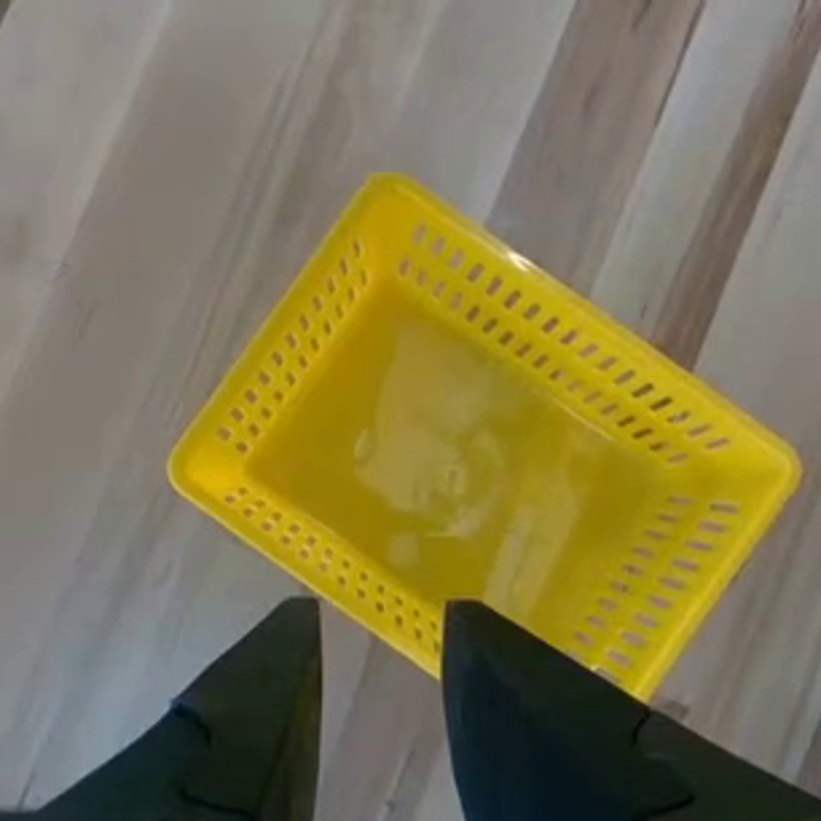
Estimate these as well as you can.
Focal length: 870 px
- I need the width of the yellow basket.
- 0.152 m
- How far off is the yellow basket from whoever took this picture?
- 0.308 m
